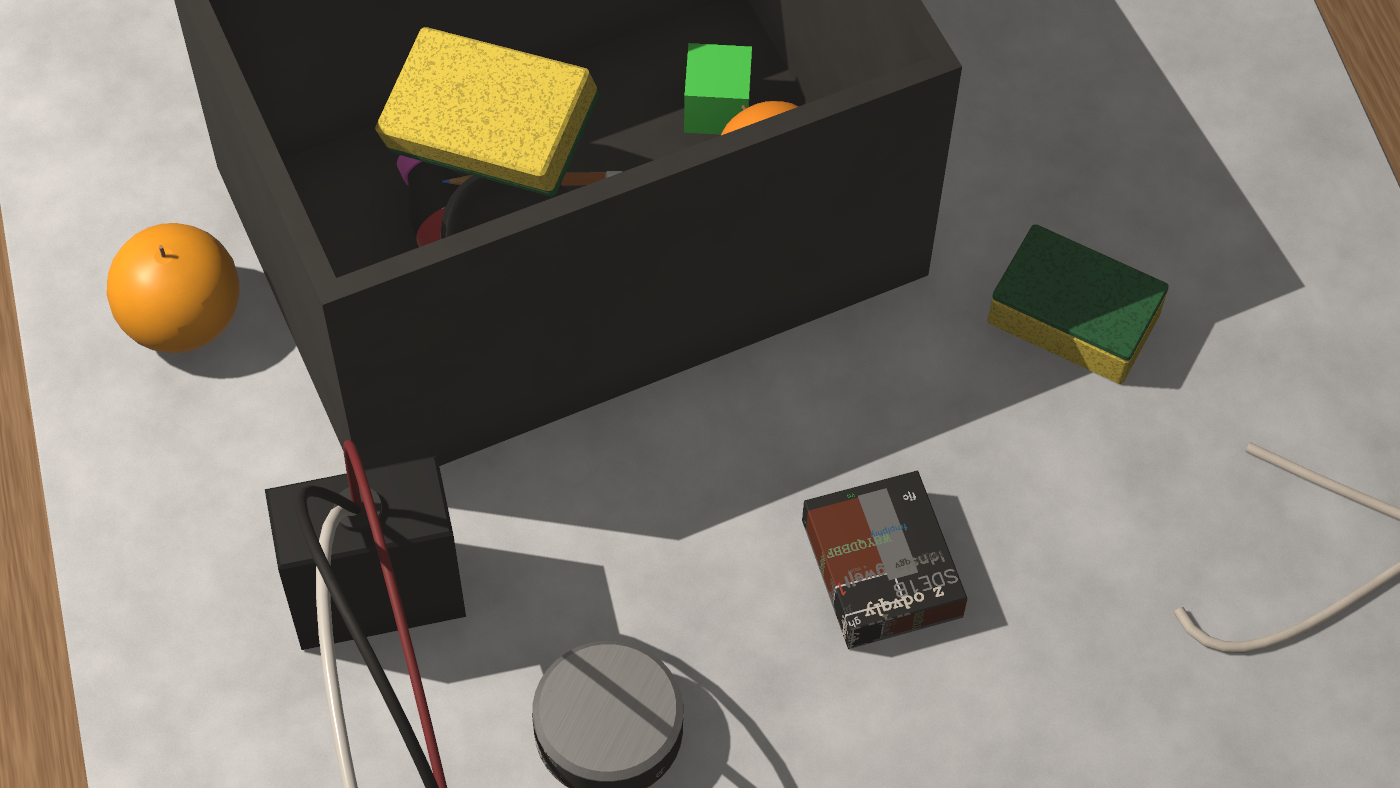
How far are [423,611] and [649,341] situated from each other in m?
0.211

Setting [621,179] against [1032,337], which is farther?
[1032,337]

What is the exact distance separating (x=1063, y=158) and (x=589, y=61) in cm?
31.6

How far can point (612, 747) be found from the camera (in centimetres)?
148.7

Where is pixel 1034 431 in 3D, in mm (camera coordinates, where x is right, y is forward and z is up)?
(204, 1629, -23)

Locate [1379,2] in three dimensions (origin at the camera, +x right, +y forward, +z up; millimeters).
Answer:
(751, 2957, 433)

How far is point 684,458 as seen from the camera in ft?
5.305

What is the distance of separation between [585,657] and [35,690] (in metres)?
1.176

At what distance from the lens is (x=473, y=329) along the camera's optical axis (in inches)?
58.97

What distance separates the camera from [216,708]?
1.534 metres

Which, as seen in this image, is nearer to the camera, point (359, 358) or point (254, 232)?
point (359, 358)

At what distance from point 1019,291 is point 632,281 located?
25.7 cm

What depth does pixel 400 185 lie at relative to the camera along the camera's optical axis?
170.8 centimetres

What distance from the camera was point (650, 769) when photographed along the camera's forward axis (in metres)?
1.487

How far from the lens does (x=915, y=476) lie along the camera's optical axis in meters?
1.581

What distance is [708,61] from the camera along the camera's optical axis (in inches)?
67.28

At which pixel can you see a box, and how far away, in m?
(883, 559), 1.554 m
